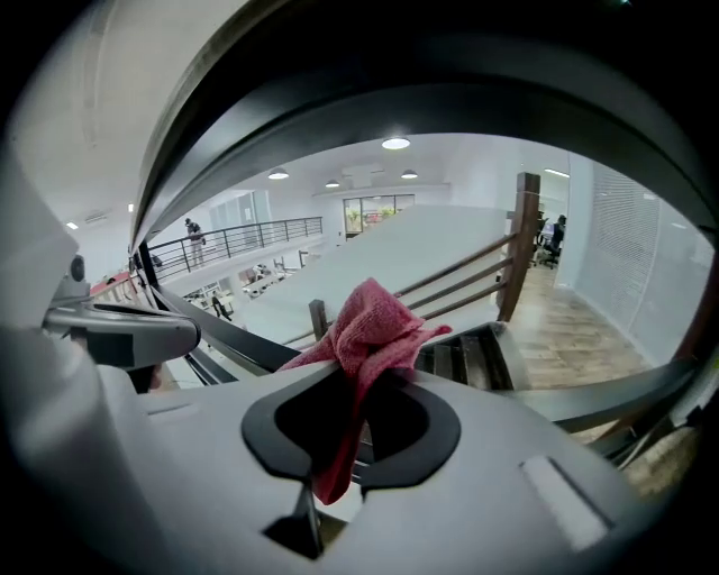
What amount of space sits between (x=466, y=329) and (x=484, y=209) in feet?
3.360

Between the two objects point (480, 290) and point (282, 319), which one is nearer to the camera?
point (480, 290)

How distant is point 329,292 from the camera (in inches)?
72.66

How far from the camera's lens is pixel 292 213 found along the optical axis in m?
5.960

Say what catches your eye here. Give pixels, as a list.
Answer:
- handrail (449, 90)
- cloth (371, 320)

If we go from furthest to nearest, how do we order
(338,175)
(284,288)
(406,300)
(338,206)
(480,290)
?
1. (338,206)
2. (338,175)
3. (284,288)
4. (406,300)
5. (480,290)

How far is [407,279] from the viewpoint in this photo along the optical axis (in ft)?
4.778

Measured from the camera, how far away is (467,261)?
1.190 m

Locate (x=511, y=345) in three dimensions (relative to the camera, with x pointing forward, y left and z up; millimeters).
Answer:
(925, -1090, -469)

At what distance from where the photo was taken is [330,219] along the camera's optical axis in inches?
288.83

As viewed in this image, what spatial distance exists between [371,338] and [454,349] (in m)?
1.602

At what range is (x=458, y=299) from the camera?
1.327 meters

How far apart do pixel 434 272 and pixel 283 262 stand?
924.1 centimetres

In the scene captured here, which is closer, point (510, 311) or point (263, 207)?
point (510, 311)

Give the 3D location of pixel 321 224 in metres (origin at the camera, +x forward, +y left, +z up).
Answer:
(7.563, 1.715, 2.587)

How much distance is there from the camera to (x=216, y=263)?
3.440 m

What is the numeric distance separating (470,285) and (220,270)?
16.127ft

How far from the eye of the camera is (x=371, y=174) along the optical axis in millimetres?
4944
